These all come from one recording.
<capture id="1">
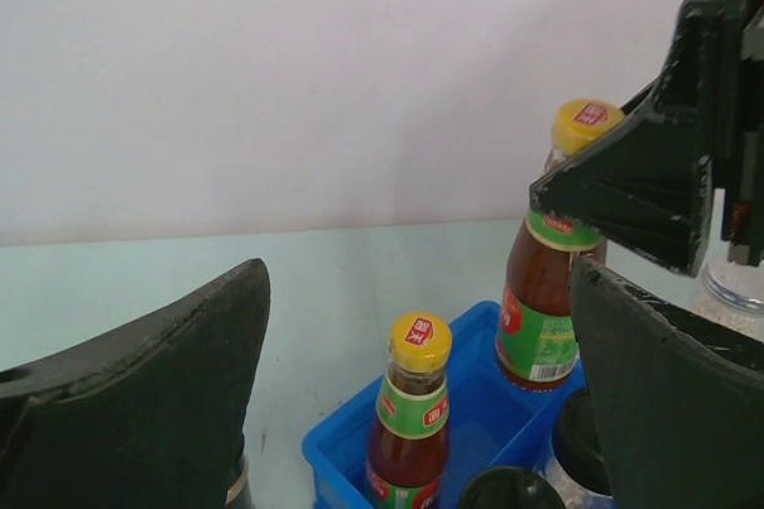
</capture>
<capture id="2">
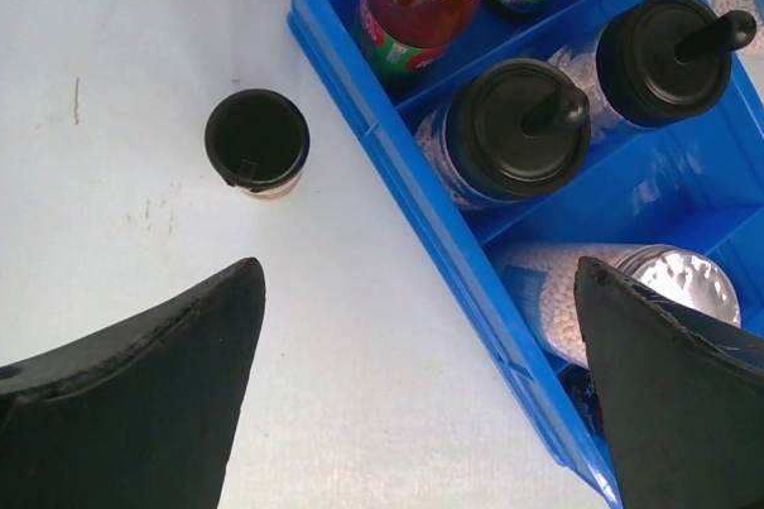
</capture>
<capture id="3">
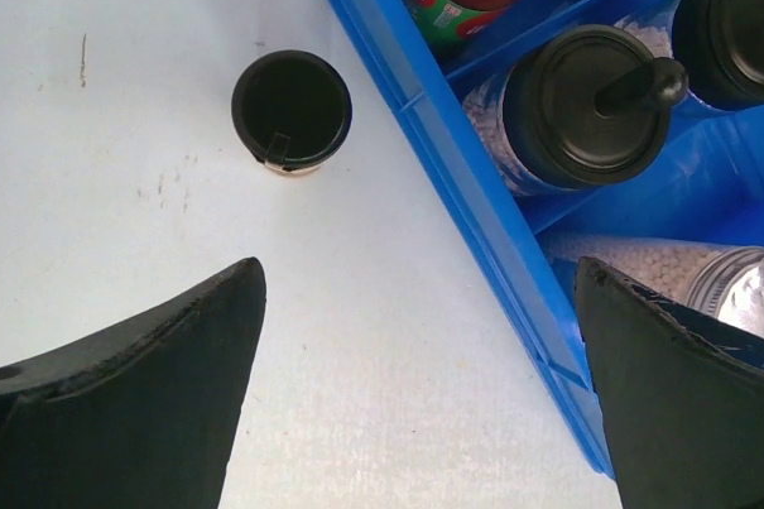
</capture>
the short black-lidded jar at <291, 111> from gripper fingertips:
77 millimetres.
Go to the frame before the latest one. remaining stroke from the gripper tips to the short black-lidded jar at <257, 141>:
78 millimetres.
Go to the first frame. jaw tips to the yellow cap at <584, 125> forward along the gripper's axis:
93 millimetres.
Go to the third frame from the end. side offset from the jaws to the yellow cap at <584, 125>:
70 millimetres right.
